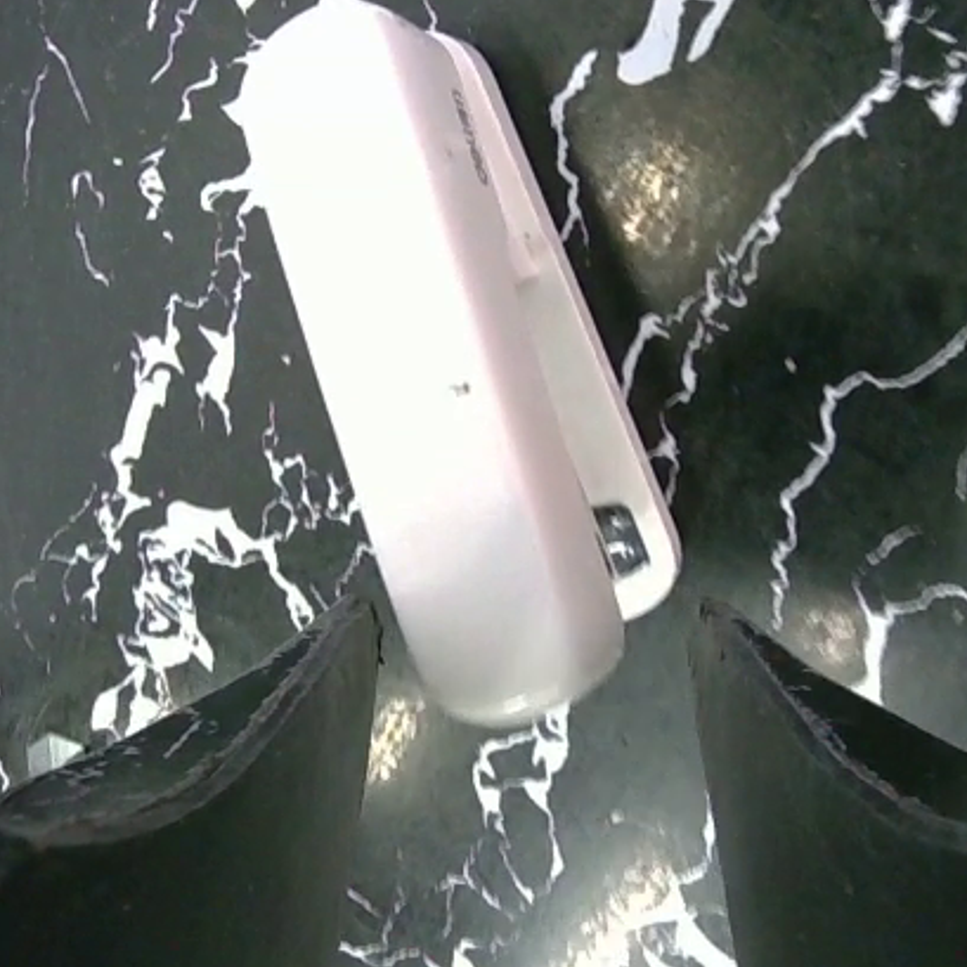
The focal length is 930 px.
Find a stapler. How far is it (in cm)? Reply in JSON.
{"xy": [457, 485], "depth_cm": 12.6}
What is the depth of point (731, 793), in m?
0.115
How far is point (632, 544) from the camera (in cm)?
16.9
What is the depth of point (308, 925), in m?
0.102
